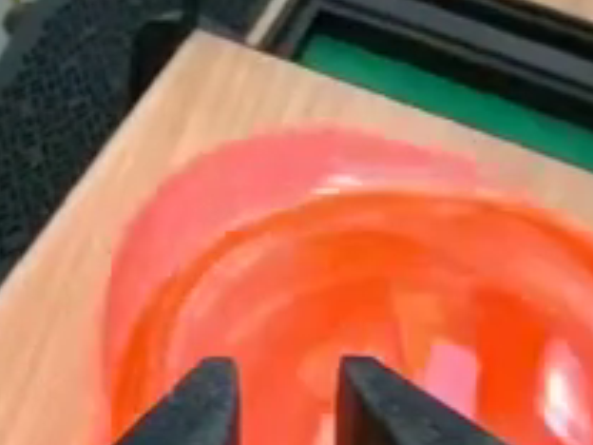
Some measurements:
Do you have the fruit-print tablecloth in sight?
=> Nope.
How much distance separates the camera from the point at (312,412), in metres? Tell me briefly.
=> Close to 0.188 m.
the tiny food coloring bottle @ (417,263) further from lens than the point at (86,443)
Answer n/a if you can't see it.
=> n/a
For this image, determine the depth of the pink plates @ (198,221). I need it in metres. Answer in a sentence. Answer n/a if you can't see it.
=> The depth is 0.211 m.
